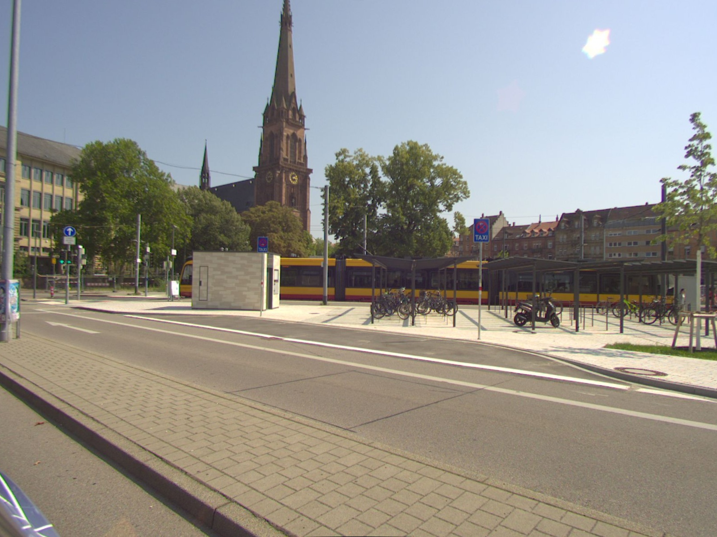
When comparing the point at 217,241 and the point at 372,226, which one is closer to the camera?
the point at 372,226

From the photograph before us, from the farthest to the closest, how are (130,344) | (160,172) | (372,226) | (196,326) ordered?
(160,172) > (372,226) > (196,326) > (130,344)

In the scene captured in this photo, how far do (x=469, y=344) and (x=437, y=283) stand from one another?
14264 mm

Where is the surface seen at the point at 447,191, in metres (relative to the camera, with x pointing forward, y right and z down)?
(59.71, 11.88, -9.99)

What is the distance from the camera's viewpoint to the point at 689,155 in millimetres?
11225

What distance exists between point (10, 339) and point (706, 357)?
1518cm

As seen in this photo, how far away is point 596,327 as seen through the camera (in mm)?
17145

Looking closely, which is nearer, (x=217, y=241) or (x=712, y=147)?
(x=712, y=147)

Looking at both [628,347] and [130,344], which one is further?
[628,347]

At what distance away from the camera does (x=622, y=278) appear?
15.5 m

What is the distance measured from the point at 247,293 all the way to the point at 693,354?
17.6m

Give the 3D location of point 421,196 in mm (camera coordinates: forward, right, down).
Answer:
(60670, 8619, -9496)

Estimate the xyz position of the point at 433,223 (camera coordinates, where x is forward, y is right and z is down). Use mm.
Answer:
(62187, 10410, -6158)

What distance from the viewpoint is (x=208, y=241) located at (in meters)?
71.3

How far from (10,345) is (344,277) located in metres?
25.3

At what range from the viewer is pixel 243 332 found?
1335 cm

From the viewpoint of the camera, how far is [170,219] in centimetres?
6442

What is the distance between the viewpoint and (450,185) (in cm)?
5910

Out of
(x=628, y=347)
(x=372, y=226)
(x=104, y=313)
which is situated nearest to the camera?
(x=628, y=347)

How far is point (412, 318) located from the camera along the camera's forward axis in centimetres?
1969

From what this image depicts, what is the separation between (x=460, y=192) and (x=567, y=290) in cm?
3059

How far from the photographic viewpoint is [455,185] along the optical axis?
59.0 m

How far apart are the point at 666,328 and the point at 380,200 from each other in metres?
50.8
